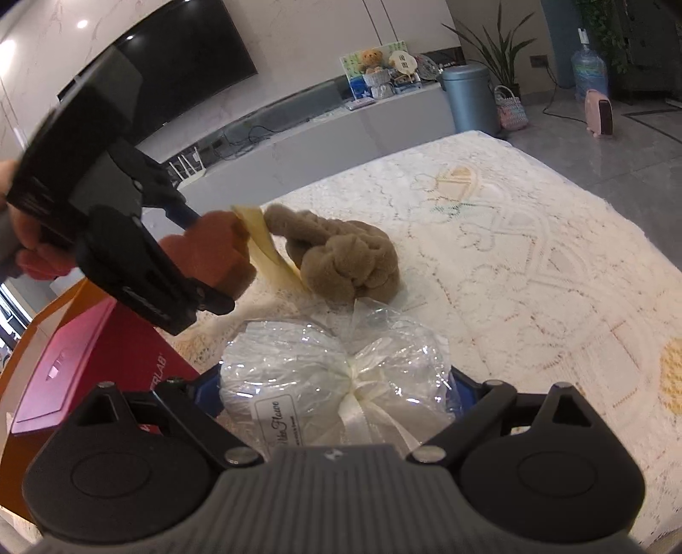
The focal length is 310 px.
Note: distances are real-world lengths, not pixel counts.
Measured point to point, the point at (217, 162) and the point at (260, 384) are 1.85 meters apart.
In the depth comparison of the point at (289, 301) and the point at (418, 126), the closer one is the point at (289, 301).
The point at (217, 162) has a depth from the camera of 1.65 meters.
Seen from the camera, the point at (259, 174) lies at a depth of 1.57 meters.
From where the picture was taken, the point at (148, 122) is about 1.40 meters away.
